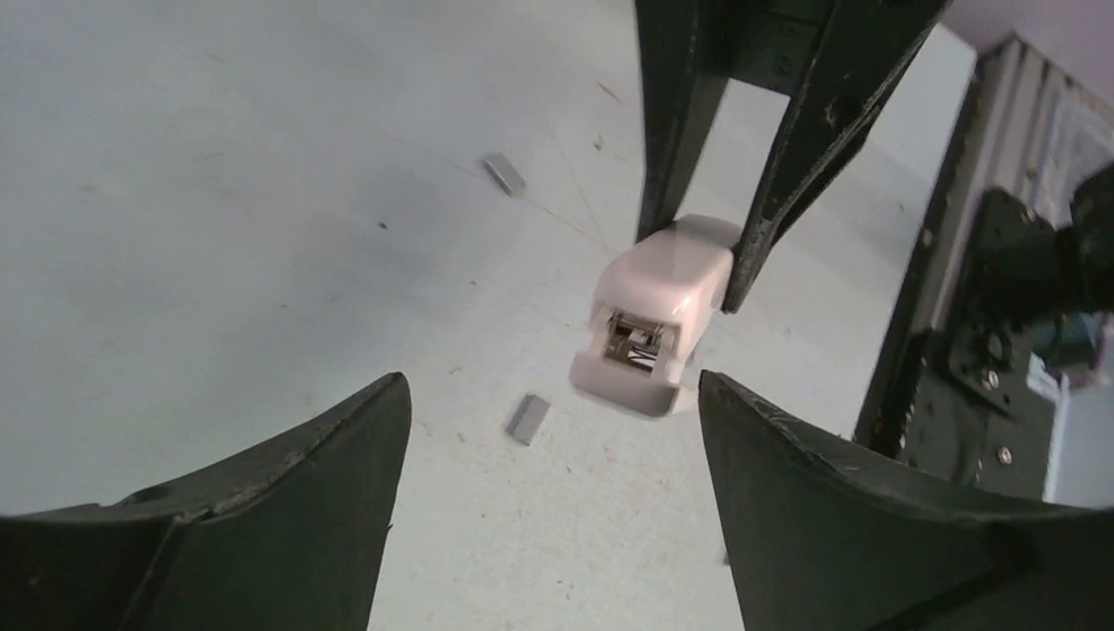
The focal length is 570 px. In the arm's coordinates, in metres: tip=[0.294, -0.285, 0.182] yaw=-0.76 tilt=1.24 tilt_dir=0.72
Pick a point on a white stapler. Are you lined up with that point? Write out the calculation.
White stapler: pixel (662, 283)
Going straight down, the gripper lands at: (474, 455)
Offset right in the image: about 0.024 m
Offset up in the image: about 0.023 m
Image right, in the arm's axes = (cos(yaw), sin(yaw)) = (cos(-0.76), sin(-0.76)) = (0.725, -0.689)
Image up, in the arm's axes = (-sin(yaw), cos(yaw)) = (0.689, 0.725)
Move = offset right * image right + offset up * image up = 0.024 * (0.725, -0.689) + 0.023 * (0.689, 0.725) = (0.033, 0.000) m
Target = tip + move = (0.294, -0.285) + (0.033, 0.000) = (0.327, -0.285) m
Length of the move = sqrt(0.033^2 + 0.000^2) = 0.033 m
Lined up (within 0.02 m)? 0.033 >= 0.02, so no
